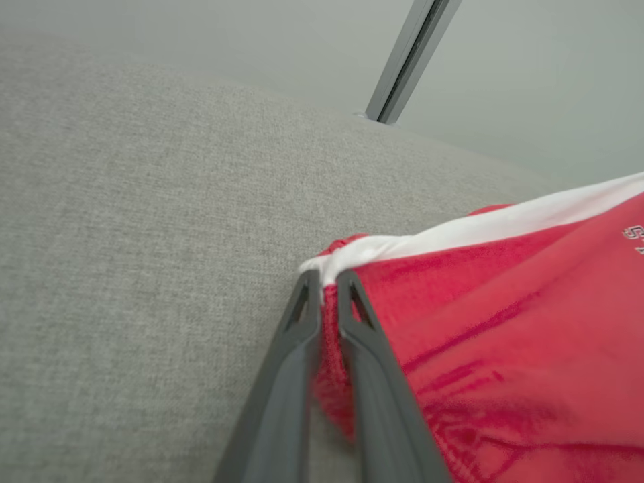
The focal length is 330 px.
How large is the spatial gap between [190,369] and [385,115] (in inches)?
25.03

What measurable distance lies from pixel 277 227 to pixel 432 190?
0.123m

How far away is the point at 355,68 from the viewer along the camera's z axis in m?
0.566

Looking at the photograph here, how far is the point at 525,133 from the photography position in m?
0.664

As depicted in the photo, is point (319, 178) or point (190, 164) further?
point (319, 178)

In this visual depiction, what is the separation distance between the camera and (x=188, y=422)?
0.088m

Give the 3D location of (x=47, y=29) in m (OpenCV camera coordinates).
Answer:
(-0.402, -0.312, 0.491)

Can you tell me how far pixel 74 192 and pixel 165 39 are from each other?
1.653ft

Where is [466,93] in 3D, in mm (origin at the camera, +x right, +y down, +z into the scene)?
(267, -274, 604)

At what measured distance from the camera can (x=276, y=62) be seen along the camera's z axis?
551mm

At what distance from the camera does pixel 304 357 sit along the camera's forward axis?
0.072 meters

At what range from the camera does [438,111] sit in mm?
628

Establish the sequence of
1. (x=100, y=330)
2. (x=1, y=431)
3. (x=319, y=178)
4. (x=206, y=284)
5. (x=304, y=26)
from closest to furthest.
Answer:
(x=1, y=431) < (x=100, y=330) < (x=206, y=284) < (x=319, y=178) < (x=304, y=26)

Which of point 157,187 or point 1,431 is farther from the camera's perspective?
point 157,187

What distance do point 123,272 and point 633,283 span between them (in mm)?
246

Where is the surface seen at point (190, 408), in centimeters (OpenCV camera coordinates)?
(-3.6, 4.6, 9.0)

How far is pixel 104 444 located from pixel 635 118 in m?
0.954

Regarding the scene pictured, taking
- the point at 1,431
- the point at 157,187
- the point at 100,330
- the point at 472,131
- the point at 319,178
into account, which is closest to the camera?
the point at 1,431

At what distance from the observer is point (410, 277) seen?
138 mm

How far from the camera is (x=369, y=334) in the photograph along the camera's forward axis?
7.9cm

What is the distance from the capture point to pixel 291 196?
0.168m

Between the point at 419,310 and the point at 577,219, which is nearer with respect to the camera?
the point at 419,310

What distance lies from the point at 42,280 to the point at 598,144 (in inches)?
36.70
